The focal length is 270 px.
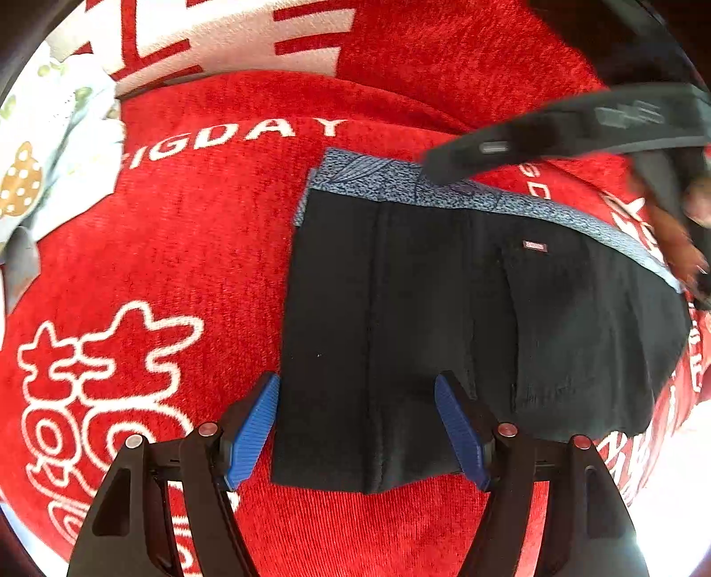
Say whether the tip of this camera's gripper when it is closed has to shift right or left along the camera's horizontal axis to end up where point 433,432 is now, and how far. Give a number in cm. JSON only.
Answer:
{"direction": "right", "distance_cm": 3.8}

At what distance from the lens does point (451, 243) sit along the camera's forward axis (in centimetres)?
14.5

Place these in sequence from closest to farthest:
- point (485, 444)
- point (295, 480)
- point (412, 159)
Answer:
point (485, 444), point (295, 480), point (412, 159)

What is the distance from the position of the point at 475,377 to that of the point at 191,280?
0.154 metres

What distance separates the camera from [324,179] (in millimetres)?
150

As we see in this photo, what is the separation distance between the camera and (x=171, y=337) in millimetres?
113

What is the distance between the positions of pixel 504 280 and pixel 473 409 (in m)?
0.093

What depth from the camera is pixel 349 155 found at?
156mm

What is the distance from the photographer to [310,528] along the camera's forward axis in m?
0.101

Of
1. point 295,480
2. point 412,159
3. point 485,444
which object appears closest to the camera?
point 485,444

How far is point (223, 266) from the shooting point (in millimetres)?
127

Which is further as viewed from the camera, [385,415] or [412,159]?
[412,159]

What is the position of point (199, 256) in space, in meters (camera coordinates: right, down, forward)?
(-0.081, -0.022, 0.125)

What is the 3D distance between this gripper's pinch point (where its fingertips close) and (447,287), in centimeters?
6.3

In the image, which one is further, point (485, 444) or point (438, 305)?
point (438, 305)

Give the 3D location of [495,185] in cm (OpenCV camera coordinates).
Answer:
(10.8, -8.7, 17.7)

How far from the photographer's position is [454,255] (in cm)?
14.3

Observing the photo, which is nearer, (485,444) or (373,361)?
(485,444)

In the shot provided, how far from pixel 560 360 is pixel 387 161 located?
16.8 centimetres

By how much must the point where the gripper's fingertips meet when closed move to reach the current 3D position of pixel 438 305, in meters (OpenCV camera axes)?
(0.042, -0.031, 0.002)

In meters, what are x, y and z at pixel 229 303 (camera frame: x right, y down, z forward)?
(-0.062, 0.003, 0.124)

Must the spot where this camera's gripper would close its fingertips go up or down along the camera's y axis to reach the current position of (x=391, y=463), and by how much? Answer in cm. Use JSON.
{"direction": "down", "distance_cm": 4.1}

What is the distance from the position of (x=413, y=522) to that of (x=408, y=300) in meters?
0.121

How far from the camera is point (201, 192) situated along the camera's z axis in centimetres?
13.3

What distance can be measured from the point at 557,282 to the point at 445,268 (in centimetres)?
9.1

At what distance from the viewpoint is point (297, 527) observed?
0.100 m

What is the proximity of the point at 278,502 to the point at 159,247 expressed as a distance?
0.148 meters
